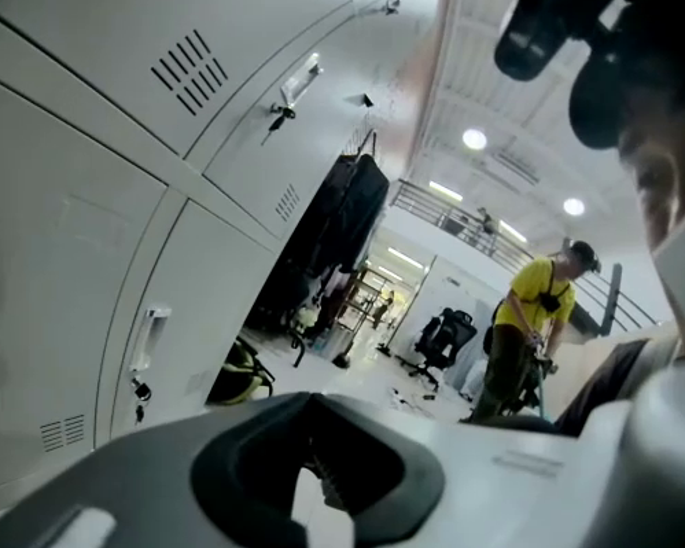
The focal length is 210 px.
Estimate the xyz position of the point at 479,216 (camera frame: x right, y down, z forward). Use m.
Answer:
(2.937, -1.266, 4.129)

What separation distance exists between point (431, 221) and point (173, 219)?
441.4cm

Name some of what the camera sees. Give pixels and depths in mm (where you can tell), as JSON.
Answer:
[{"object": "yellow shirt", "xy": [542, 311]}, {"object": "grey locker doors", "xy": [50, 225]}, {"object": "office chair", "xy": [439, 341], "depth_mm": 2814}]

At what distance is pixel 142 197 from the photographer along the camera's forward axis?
141mm

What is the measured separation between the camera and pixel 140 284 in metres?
0.172

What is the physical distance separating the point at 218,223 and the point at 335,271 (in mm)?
1214

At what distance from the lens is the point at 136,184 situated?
131mm

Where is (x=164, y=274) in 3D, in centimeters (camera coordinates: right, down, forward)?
(-21.8, -0.6, 20.1)

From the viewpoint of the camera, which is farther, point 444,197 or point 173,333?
point 444,197

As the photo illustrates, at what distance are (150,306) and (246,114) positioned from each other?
0.898ft

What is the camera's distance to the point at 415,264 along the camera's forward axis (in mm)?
3857

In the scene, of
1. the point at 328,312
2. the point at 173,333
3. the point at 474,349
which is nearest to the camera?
the point at 173,333

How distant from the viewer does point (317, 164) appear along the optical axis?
1.449 ft

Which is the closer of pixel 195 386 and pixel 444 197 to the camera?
pixel 195 386

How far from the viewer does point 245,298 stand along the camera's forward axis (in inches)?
16.52

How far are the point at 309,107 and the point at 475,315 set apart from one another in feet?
14.842

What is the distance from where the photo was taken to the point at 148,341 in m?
0.205

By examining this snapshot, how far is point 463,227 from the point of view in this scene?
4074mm
